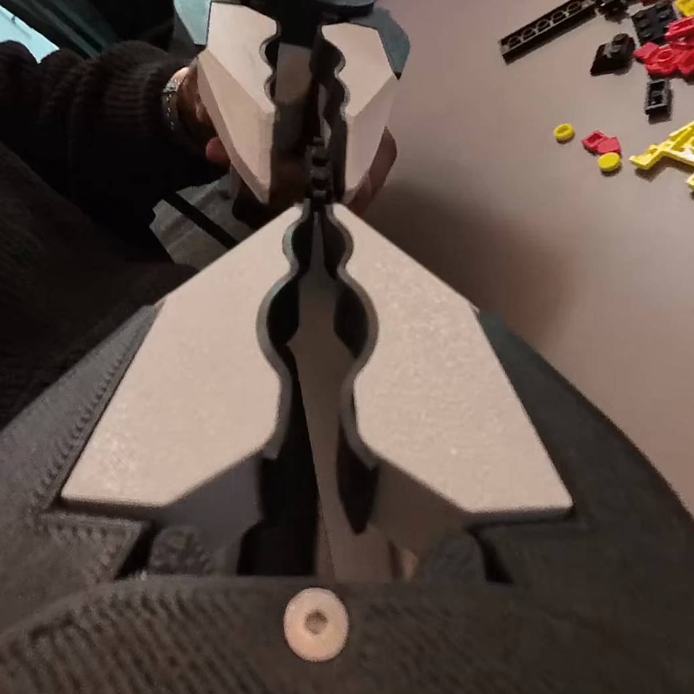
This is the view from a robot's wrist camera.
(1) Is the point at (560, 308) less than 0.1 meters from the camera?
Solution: No
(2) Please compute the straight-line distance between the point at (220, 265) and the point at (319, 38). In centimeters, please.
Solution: 13.1 centimeters
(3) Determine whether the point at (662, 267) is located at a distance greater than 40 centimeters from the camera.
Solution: No
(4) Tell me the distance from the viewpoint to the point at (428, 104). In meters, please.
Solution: 0.303 meters
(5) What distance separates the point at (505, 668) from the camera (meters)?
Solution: 0.054 meters
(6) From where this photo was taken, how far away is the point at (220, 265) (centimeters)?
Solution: 10.3 centimeters
